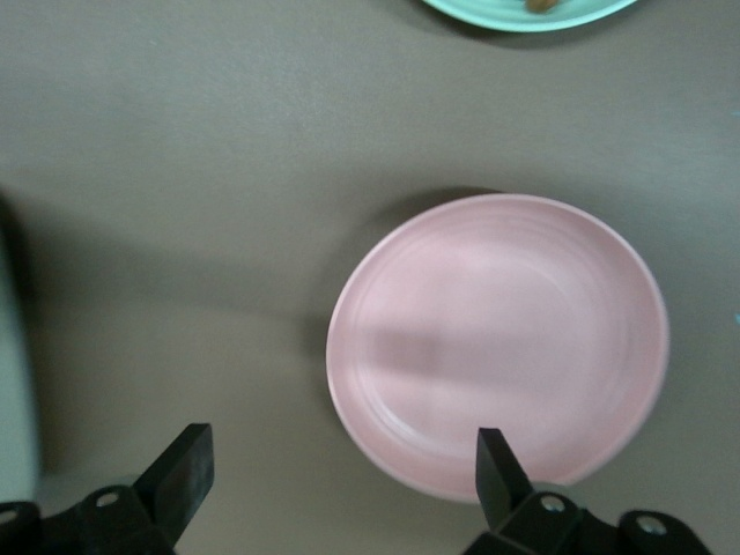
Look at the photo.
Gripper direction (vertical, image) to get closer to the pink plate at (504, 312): up.
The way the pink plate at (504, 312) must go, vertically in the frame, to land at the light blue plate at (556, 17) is up.
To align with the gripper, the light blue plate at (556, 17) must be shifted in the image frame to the left.
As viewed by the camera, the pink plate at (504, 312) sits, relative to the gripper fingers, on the right.
